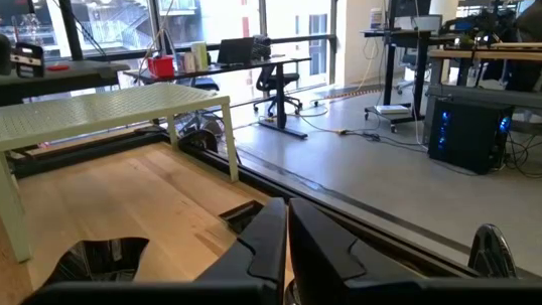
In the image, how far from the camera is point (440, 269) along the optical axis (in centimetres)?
33.5

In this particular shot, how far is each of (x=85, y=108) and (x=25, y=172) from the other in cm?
27.8

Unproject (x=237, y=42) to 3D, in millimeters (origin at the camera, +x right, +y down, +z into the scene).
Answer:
(-284, -914, 2710)

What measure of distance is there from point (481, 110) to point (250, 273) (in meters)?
2.83

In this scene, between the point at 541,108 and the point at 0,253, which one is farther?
the point at 541,108

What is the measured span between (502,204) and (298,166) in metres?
1.42

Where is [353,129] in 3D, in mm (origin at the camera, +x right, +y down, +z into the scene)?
(895, -253, 3610)

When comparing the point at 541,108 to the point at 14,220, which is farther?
the point at 541,108

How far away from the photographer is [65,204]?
0.51 metres

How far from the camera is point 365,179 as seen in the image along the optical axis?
248.9 cm

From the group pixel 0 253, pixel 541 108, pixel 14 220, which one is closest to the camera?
pixel 14 220

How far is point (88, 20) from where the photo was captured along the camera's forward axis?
10.656 ft

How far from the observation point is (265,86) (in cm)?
367.8

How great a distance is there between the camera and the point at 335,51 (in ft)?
15.71

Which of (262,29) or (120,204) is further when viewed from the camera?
(262,29)

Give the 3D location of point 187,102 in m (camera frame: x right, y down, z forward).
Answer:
(-0.124, -0.075, 0.480)

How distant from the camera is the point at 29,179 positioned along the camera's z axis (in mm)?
604

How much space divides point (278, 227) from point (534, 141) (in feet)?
11.85

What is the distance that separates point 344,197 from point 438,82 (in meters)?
1.50

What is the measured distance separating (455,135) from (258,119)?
221.0cm

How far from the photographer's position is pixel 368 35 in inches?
139.08

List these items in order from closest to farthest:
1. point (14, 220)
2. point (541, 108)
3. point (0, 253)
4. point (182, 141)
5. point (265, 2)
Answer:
point (14, 220) → point (0, 253) → point (182, 141) → point (541, 108) → point (265, 2)

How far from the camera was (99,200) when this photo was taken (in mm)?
515
